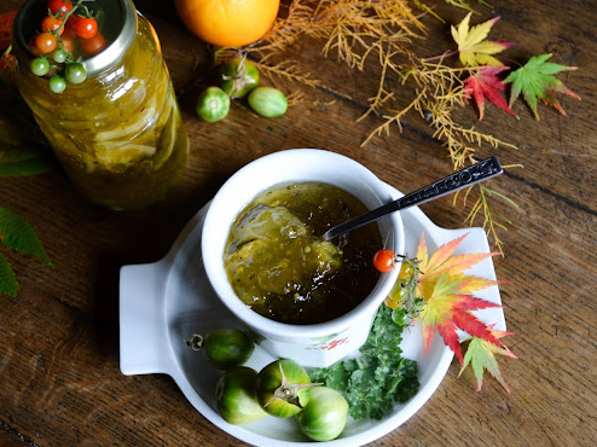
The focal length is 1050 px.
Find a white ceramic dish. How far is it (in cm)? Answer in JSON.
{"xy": [200, 311], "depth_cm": 64.5}
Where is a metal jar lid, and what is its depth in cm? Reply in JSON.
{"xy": [103, 9], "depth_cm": 56.3}
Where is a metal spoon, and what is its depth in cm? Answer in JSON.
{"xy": [424, 195], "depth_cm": 54.7}
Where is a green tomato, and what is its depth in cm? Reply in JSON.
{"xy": [224, 347], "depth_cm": 60.8}
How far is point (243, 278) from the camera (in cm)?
57.8
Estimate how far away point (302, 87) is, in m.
0.71
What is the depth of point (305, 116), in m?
0.71
